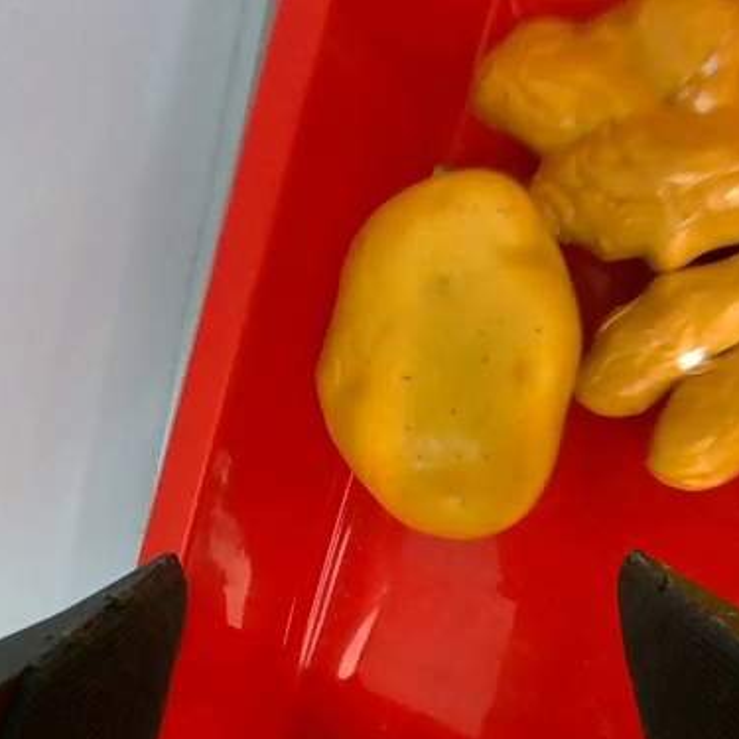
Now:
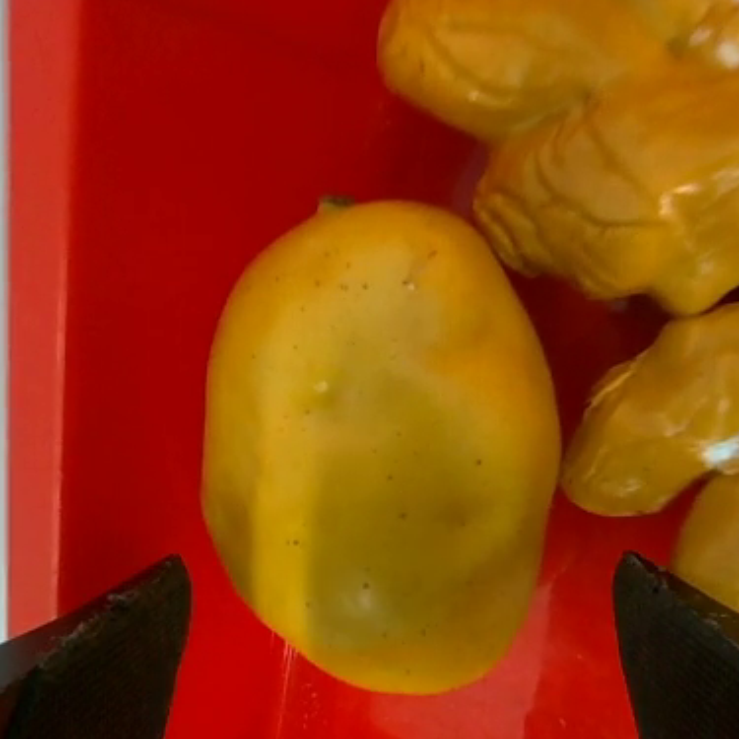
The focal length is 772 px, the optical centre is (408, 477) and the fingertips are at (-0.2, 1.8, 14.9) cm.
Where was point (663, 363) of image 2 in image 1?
[651, 300]
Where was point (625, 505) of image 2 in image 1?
[621, 403]
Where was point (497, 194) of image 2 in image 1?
[548, 182]
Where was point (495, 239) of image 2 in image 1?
[545, 213]
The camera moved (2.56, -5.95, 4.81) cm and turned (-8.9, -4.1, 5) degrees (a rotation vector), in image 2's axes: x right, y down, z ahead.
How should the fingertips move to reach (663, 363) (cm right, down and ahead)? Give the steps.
Same point in image 1: (651, 300)
Lens distortion: small
Corrected for the turn = (651, 300) rotated by (8.9, 4.1, -5) degrees = (705, 136)
Parallax in y = 136 - 363 = -227 px
Pixels from centre = 136 - 477 = -341 px
Depth = (focal length * move down - pixels from centre * move ahead) / parallax = (772 * (-5.95) - (-341) * 4.81) / (-227) = (-4593.4 - (-1640.21)) / (-227) = -2953.19 / (-227) = 13.0 cm
Right of the camera = (x - centre x) * depth / focal length = (663 - 408) * 13.0 / 772 = 4.3 cm
Down from the camera = (y - centre y) * depth / focal length = (363 - 477) * 13.0 / 772 = -1.9 cm
Offset = (right, down, depth) - fingertips = (4.3, -1.9, 13.0) - (-0.2, 1.8, 14.9) = (4.5, -3.7, -1.9) cm
Between the fingers? no
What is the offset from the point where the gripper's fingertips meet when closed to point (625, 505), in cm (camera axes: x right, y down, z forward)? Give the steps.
Same point in image 1: (621, 403)
Lens distortion: small
Corrected for the turn = (621, 403) rotated by (8.9, 4.1, -5) degrees = (676, 254)
Parallax in y = 254 - 505 = -251 px
Pixels from centre = 254 - 477 = -223 px
Depth = (focal length * move down - pixels from centre * move ahead) / parallax = (772 * (-5.95) - (-223) * 4.81) / (-251) = (-4593.4 - (-1072.63)) / (-251) = -3520.77 / (-251) = 14.0 cm
Right of the camera = (x - centre x) * depth / focal length = (625 - 408) * 14.0 / 772 = 3.9 cm
Down from the camera = (y - centre y) * depth / focal length = (505 - 477) * 14.0 / 772 = 0.5 cm
Offset = (right, down, depth) - fingertips = (3.9, 0.5, 14.0) - (-0.2, 1.8, 14.9) = (4.1, -1.3, -0.9) cm
Between the fingers? maybe
